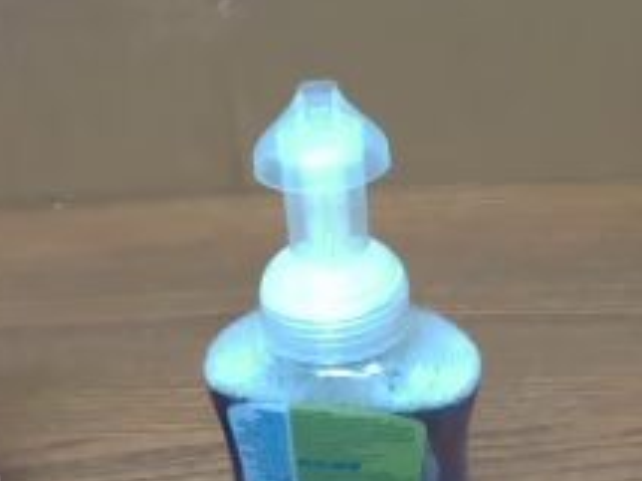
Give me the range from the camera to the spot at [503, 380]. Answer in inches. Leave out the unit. 16.9
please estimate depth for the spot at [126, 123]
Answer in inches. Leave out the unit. 24.9
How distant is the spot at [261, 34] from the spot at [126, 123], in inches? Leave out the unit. 4.2
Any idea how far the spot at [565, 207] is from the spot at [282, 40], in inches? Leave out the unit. 7.9
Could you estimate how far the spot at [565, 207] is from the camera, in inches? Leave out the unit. 23.0
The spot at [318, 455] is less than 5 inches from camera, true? No
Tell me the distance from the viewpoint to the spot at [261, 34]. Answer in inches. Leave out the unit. 23.4
